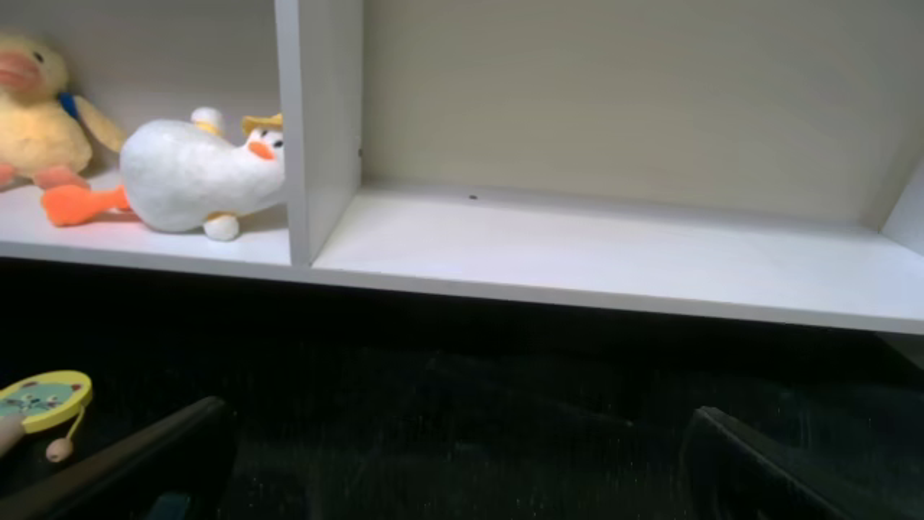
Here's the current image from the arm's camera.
Asked to hand over the left-hand one of the two as seen in the picture, which would you give, the rattle near (46, 399) or the white duck near (199, 182)? the rattle
If only the right half of the picture were kept, would the white duck near (199, 182) be cropped out? yes
If your eyes travel up the frame, which of the white duck near (199, 182) or the rattle near (46, 399) is the final one they meet? the white duck
In the camera's view, which way, left or right, should the rattle near (46, 399) be pushed to move it toward the gripper? right
